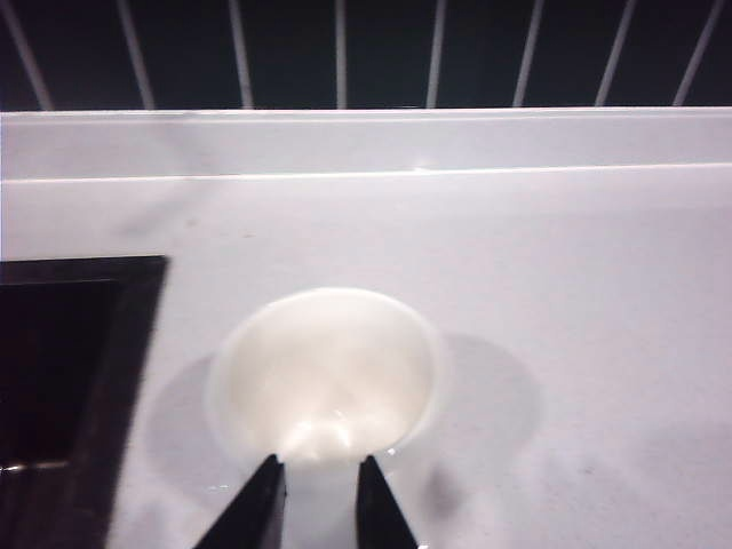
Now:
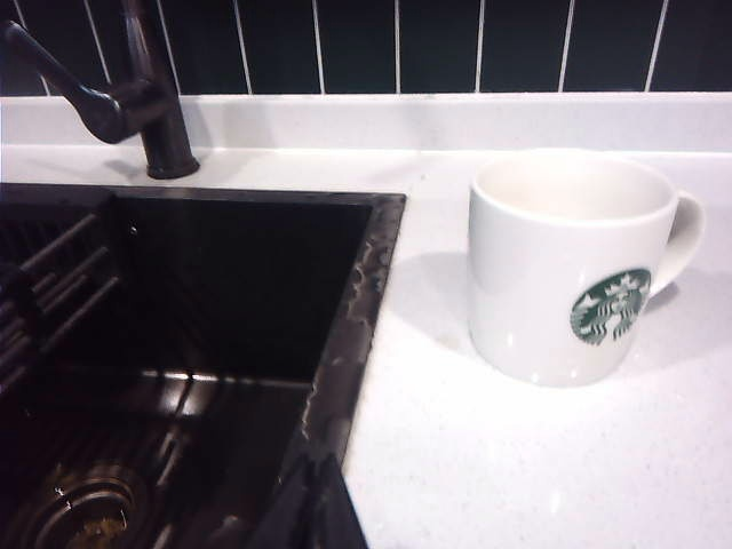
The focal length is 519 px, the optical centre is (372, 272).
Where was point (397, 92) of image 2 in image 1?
[146, 107]
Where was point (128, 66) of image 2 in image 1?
out of view
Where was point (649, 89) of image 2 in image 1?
[432, 106]
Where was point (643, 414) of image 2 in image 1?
out of view
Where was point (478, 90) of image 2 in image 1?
[248, 106]
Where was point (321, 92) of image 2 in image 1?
[44, 108]
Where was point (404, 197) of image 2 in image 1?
[163, 261]
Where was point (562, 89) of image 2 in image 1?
[343, 106]
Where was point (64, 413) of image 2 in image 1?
out of view
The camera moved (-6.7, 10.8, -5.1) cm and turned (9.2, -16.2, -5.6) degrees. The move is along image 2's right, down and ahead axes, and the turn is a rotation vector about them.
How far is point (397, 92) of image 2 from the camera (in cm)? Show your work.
In image 1: (146, 107)
Lens distortion: small
With the camera's turn undone = (146, 107) rotated by (-9.2, 16.2, 5.6) degrees = (321, 192)
Shift in y = 192 - 92 = 100 px
Pixels from centre = 192 - 272 = -80 px
Depth = (focal length * move down - pixels from centre * move ahead) / shift = (519 * 10.8 - (-80) * (-5.1)) / 100 = (5605.2 - 408) / 100 = 5197.2 / 100 = 52.0 cm
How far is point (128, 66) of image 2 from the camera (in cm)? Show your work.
In image 1: out of view, so can't triangulate
Estimated depth: about 45.2 cm
